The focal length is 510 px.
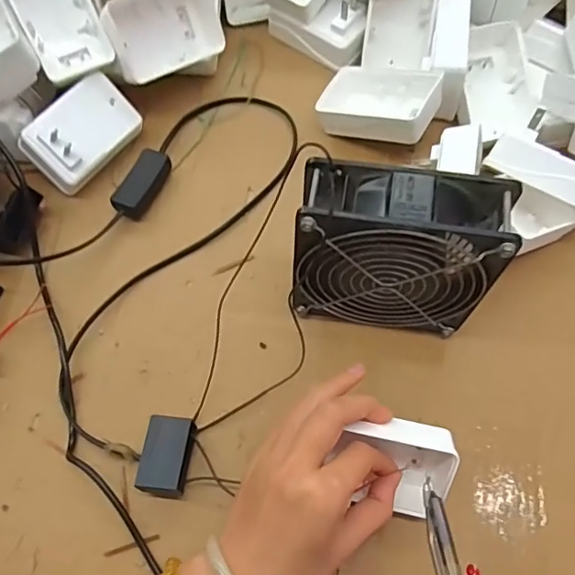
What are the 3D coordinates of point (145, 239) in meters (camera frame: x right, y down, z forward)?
(-0.114, -0.035, 0.414)

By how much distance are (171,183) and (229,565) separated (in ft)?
0.99

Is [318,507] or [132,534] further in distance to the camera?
[132,534]

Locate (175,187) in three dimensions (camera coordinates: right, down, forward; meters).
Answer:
(-0.094, -0.079, 0.437)

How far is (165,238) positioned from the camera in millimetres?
415

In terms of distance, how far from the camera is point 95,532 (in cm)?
30.5

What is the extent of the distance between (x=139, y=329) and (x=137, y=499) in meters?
0.12

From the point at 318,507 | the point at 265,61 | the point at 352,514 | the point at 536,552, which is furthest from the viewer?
the point at 265,61

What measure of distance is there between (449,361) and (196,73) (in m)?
0.34

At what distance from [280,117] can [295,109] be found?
17 mm

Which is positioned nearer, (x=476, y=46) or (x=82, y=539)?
(x=82, y=539)

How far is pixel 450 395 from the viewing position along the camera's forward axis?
0.35 m

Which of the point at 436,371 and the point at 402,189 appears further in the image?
the point at 436,371

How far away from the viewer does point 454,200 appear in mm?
303

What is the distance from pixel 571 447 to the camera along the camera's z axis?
34.2 centimetres

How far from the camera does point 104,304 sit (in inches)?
15.07

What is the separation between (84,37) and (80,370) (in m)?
0.28

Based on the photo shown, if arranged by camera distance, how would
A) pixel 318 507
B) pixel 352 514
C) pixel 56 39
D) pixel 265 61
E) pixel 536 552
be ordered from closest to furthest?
pixel 318 507
pixel 352 514
pixel 536 552
pixel 56 39
pixel 265 61

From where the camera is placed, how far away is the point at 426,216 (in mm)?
280

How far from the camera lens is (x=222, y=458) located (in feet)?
1.08

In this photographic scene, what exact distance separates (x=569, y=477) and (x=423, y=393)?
109 millimetres

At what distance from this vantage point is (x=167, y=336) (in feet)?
1.22

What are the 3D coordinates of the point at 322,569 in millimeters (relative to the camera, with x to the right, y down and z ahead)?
(19, 153, 257)
